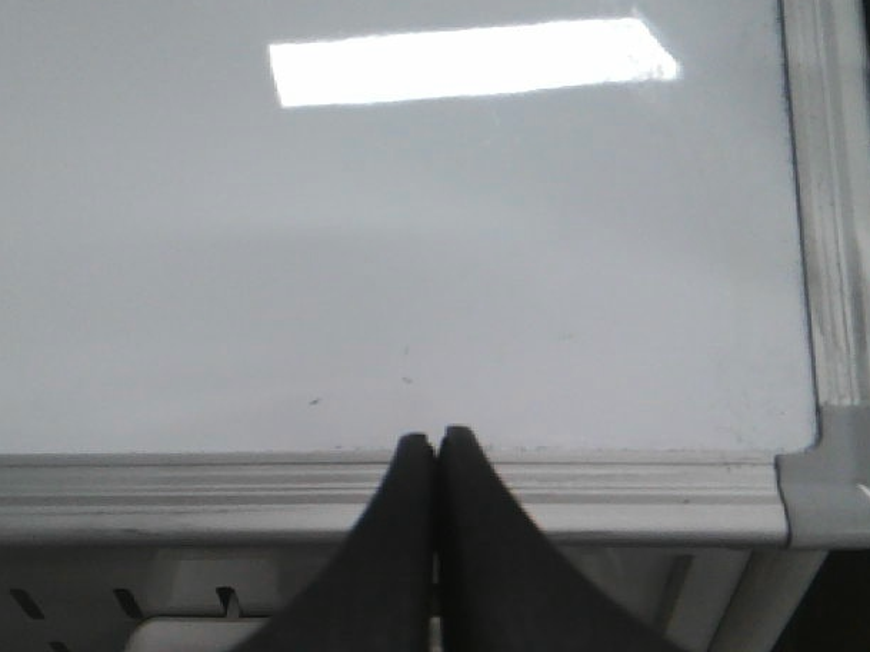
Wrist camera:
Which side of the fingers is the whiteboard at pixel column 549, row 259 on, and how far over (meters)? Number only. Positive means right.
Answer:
+0.033
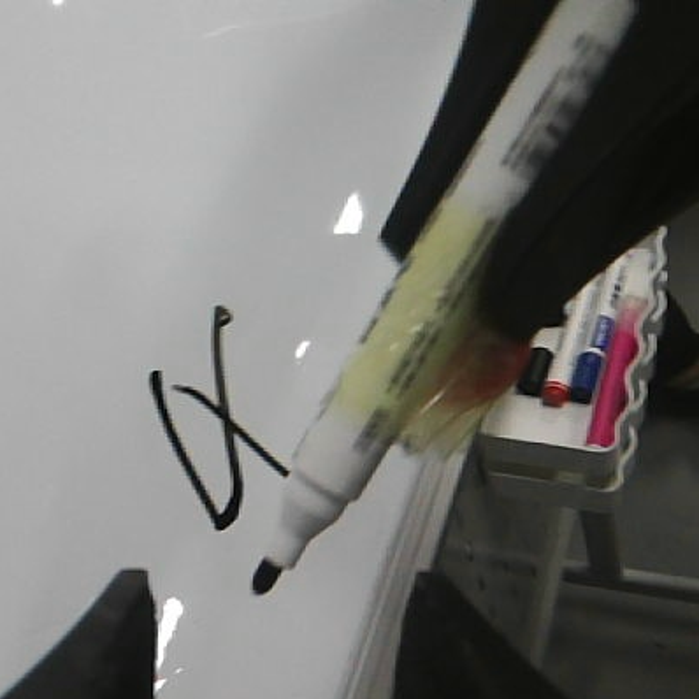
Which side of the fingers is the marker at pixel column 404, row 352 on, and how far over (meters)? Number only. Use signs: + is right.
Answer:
+0.025
